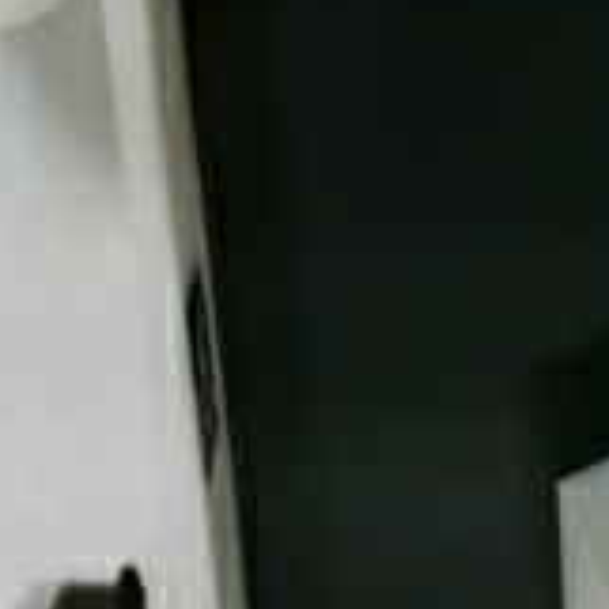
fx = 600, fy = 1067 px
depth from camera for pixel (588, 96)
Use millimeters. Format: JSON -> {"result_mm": 129}
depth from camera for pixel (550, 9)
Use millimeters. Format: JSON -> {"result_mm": 125}
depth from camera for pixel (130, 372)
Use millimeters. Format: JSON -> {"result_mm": 130}
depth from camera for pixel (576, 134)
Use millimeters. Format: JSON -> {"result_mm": 130}
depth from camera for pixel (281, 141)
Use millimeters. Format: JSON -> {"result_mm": 128}
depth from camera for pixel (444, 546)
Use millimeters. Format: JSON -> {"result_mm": 147}
